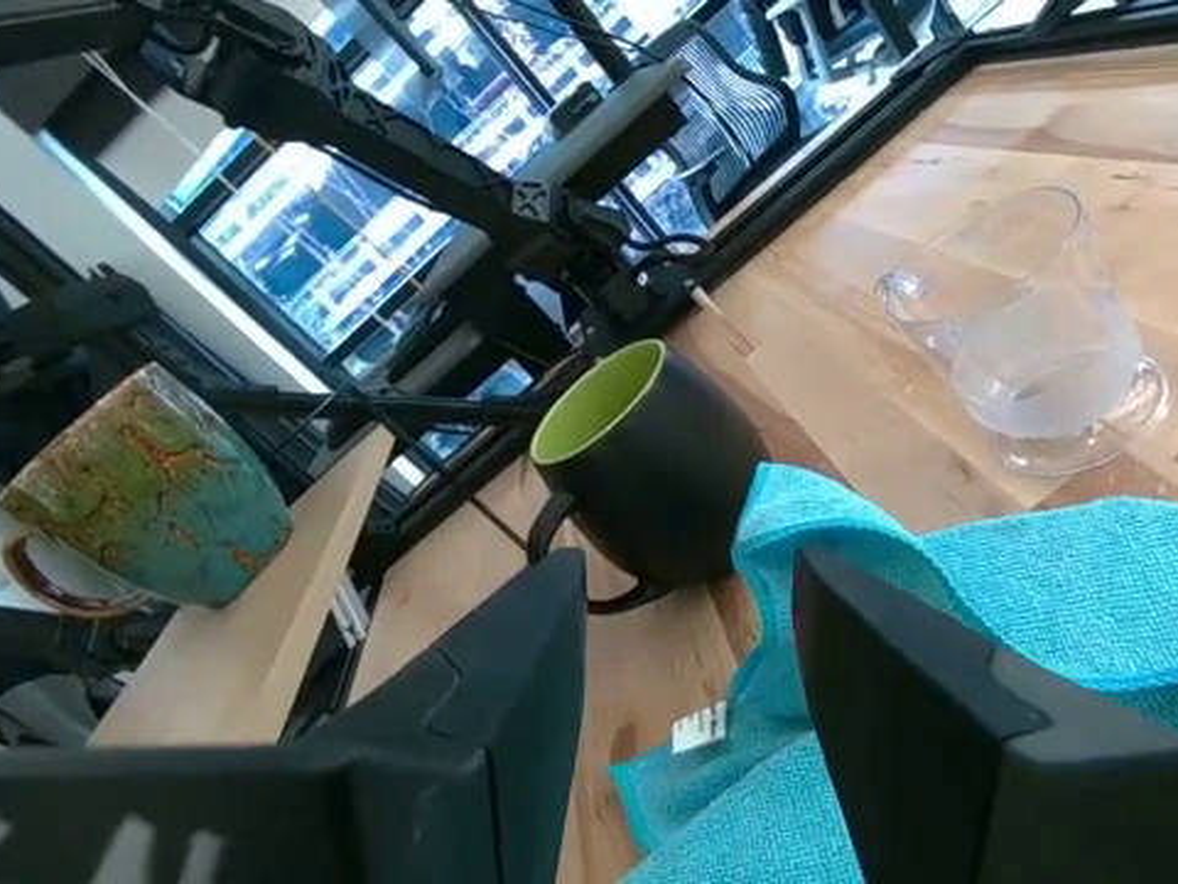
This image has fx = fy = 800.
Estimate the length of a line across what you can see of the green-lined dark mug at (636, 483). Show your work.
Real size ≈ 12.7 cm
Endpoints: (550, 408), (729, 565)
Size in the image = √((729 - 550)² + (565 - 408)²) = 238 px
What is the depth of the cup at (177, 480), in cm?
38.8
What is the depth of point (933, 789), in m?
0.07
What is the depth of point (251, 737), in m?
0.26
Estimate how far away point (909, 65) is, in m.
0.77
